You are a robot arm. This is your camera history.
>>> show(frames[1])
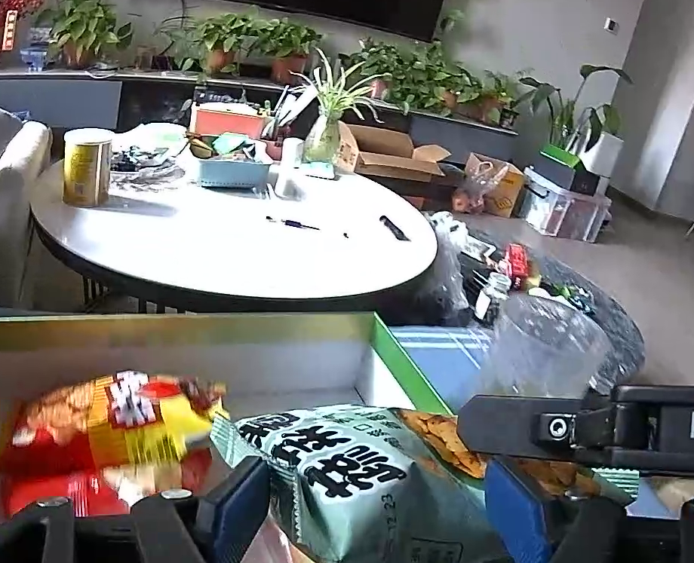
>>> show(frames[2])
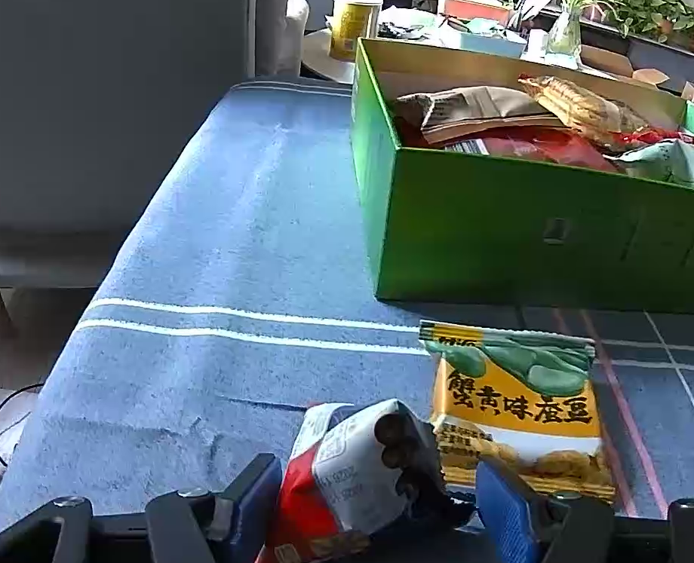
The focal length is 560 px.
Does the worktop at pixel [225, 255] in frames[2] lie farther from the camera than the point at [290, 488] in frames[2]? Yes.
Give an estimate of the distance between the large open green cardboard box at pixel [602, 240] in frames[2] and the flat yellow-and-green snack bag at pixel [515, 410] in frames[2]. Around 0.09m.
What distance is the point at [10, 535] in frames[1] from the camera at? Around 0.07m.
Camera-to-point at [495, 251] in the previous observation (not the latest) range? Around 1.28m.
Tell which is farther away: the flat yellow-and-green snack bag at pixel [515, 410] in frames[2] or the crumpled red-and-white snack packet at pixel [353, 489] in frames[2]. The flat yellow-and-green snack bag.
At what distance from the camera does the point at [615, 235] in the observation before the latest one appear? Around 3.23m.
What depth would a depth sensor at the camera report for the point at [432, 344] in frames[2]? Around 0.20m.
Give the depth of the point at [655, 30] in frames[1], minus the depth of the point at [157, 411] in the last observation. 3.20m.
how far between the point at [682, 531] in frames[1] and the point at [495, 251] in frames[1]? Around 1.24m.
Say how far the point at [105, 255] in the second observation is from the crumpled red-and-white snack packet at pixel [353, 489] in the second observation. Around 0.77m.
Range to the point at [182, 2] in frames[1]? Around 2.16m.
